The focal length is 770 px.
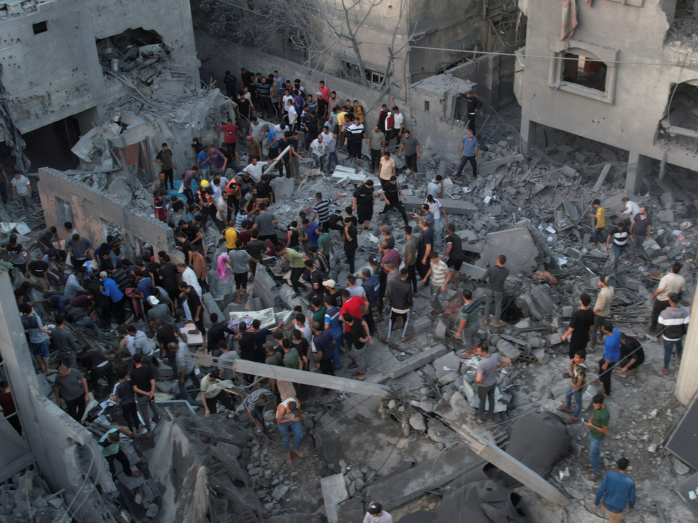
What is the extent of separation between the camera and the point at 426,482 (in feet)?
33.5

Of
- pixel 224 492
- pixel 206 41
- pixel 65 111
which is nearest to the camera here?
pixel 224 492

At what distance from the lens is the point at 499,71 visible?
22.2m

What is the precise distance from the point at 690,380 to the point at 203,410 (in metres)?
7.02

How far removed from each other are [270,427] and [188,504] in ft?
6.09

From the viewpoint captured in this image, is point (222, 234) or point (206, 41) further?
point (206, 41)

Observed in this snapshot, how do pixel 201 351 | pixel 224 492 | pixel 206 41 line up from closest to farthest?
pixel 224 492, pixel 201 351, pixel 206 41

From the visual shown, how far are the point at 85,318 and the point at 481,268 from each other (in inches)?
269

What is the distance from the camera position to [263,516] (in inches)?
408

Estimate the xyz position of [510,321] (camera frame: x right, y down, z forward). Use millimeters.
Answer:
(2708, 1011, 12998)

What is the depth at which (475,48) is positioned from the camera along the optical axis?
22118mm

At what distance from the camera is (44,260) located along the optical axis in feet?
48.2

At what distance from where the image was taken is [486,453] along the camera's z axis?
9478 mm

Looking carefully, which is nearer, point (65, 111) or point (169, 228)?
point (169, 228)

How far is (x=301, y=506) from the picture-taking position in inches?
420

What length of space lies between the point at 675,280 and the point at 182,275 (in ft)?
26.0

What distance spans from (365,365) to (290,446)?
1.78 meters

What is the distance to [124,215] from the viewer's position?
599 inches

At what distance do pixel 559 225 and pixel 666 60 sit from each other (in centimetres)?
408

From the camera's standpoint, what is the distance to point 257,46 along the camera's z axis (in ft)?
77.6

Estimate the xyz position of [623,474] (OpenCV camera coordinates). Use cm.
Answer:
(306, 237, 868)

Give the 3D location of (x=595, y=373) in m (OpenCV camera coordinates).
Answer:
(3.53, 1.61, 11.18)

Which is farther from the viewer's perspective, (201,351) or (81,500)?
(201,351)
